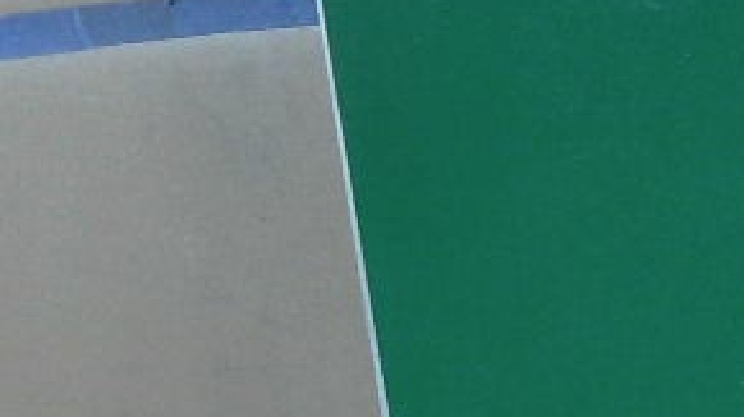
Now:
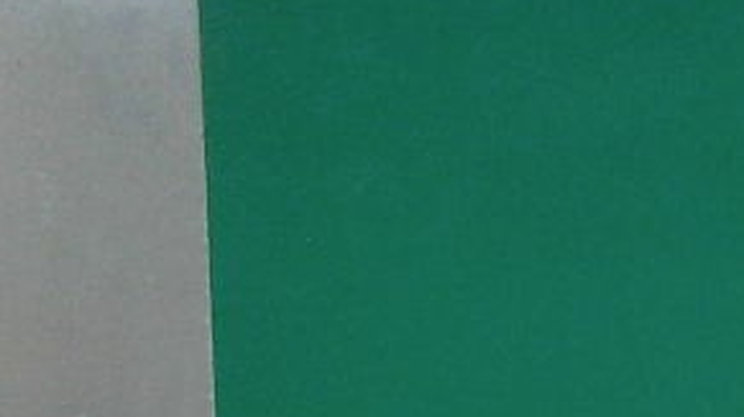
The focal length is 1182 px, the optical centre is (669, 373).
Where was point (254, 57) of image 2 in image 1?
[382, 91]
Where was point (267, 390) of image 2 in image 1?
[430, 392]
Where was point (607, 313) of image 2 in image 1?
[729, 282]
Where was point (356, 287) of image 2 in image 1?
[499, 289]
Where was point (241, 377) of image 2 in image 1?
[406, 384]
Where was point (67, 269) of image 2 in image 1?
[217, 310]
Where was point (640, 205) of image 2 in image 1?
out of view
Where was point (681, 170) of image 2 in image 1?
out of view
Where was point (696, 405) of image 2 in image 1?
out of view
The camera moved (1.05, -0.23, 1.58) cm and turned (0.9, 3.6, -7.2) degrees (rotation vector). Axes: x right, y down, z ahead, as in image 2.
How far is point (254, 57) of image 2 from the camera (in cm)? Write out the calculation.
Same point in image 1: (382, 91)
Lens distortion: small
Without the rotation = (382, 91) rotated by (-0.9, -3.6, 7.2) degrees = (341, 67)
Disparity in x = 341 - 254 = 87 px
Pixels from centre = 341 - 669 = -328 px
Depth = (focal length * move right - pixels from centre * move ahead) / disparity = (1182 * 1.05 - (-328) * 1.58) / 87 = (1241.1 - (-518.24)) / 87 = 1759.34 / 87 = 20.2 cm
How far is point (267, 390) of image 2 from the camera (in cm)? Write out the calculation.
Same point in image 1: (430, 392)
Lens distortion: small
Without the rotation = (430, 392) rotated by (-0.9, -3.6, 7.2) degrees = (350, 376)
Disparity in x = 350 - 267 = 83 px
Pixels from centre = 350 - 669 = -319 px
Depth = (focal length * move right - pixels from centre * move ahead) / disparity = (1182 * 1.05 - (-319) * 1.58) / 83 = (1241.1 - (-504.02)) / 83 = 1745.12 / 83 = 21.0 cm
